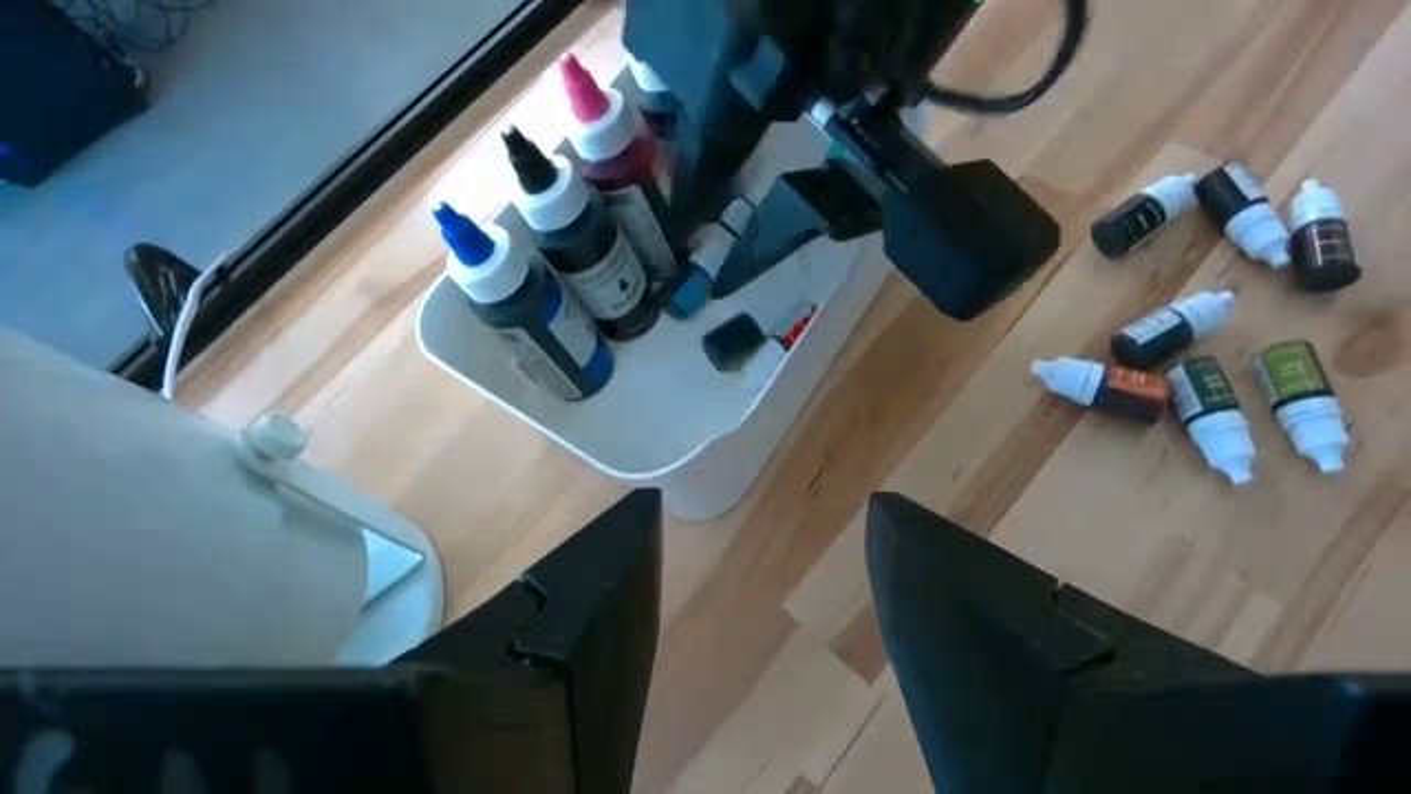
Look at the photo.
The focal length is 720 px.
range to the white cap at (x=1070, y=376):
28.8 cm
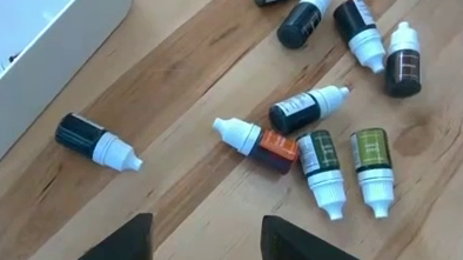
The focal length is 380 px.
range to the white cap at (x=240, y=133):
21.3 cm
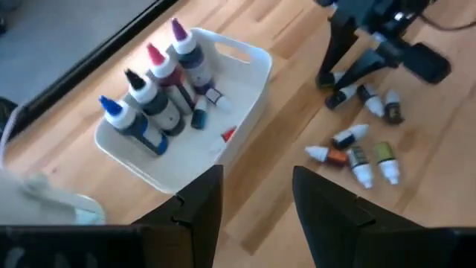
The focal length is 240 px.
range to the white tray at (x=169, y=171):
32.9 cm
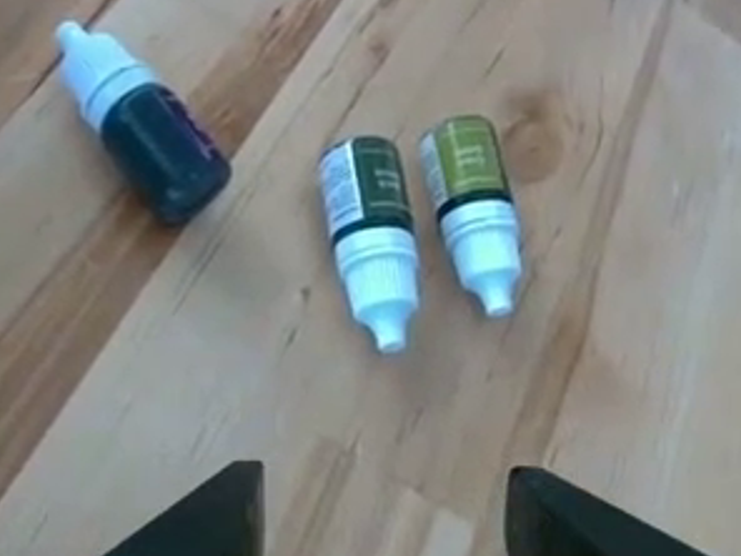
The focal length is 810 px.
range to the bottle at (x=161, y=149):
17.1 cm
